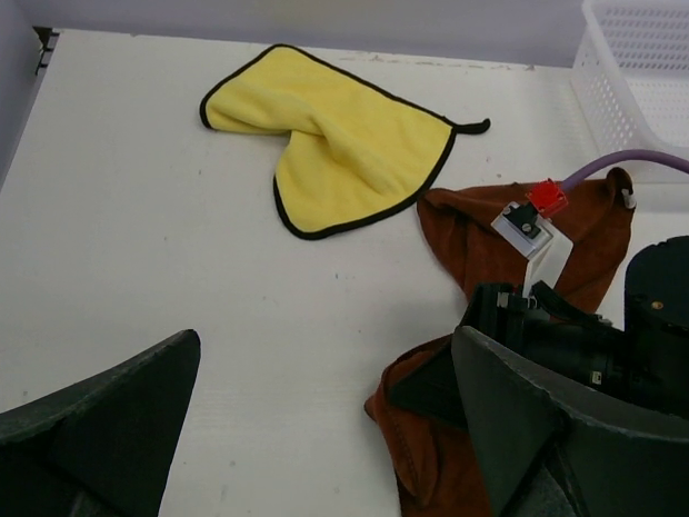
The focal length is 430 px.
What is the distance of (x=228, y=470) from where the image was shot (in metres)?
0.369

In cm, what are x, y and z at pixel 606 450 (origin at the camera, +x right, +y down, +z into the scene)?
(3.9, 2.8, 6.3)

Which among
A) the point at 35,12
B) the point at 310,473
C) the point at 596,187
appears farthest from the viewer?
the point at 35,12

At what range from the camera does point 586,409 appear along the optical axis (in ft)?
0.251

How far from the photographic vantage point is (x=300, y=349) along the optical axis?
0.420 metres

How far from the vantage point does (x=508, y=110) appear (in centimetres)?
58.8

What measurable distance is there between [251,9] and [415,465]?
22.34 inches

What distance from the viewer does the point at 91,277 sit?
43.1 cm

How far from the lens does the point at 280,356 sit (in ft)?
1.363

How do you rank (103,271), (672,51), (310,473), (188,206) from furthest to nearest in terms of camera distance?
(672,51)
(188,206)
(103,271)
(310,473)

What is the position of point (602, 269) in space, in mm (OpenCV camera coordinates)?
(298, 13, 491)

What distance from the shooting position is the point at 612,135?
519 millimetres

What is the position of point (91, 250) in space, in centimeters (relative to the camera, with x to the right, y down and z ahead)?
(-25.9, -0.8, 44.3)

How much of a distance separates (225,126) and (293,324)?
254 mm

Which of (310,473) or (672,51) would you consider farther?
(672,51)

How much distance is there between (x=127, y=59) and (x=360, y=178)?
345 millimetres

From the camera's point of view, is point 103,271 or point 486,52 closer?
point 103,271

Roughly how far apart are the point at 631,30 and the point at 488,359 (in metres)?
0.680

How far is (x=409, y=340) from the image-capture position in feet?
1.426

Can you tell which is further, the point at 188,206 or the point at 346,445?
the point at 188,206

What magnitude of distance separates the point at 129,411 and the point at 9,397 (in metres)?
0.380

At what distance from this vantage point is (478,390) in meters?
0.122

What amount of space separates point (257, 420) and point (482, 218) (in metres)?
0.313
